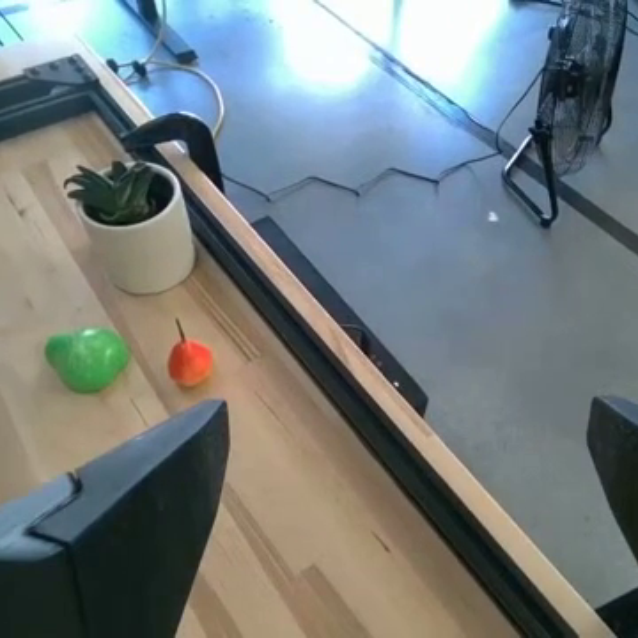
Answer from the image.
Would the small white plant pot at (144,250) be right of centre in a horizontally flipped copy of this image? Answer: yes
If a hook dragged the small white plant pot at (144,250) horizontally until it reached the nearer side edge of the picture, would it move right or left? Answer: left
